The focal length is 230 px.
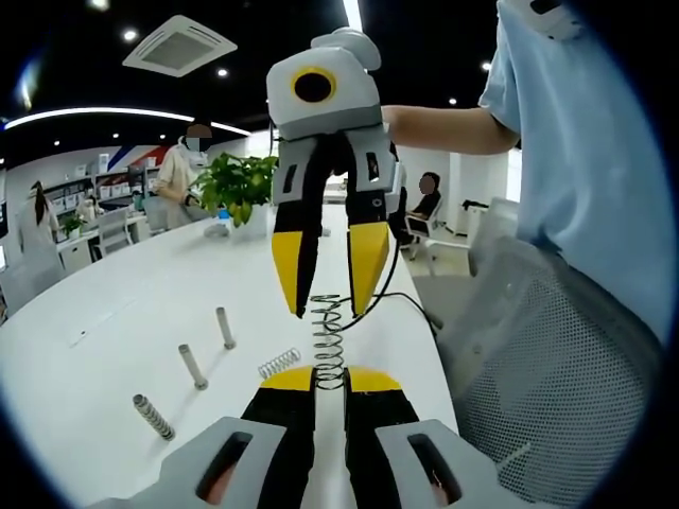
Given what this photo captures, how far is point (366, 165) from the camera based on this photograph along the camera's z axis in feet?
0.42

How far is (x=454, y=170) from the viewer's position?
3.77 m

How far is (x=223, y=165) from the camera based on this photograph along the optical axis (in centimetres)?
65.6

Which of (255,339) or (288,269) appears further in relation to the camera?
(255,339)

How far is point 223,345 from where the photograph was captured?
261mm

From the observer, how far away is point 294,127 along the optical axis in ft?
0.45

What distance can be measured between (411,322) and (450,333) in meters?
0.07

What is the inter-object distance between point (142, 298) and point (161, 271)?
16.1 centimetres

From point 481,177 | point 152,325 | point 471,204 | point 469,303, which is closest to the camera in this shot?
point 469,303

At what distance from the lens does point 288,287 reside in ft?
0.39

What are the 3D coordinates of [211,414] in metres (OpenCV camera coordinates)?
(-0.119, 0.147, 0.158)

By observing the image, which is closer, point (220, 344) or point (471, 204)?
point (220, 344)

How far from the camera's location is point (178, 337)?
25.9 cm

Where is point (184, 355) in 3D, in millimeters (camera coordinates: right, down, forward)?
(-144, 89, 168)

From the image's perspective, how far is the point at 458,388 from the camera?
8.23 inches

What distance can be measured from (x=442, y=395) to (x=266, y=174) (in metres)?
0.75

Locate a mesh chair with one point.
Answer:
(530, 361)

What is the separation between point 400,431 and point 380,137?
0.16 meters

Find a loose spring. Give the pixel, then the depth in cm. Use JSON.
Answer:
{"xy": [279, 363], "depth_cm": 23.1}
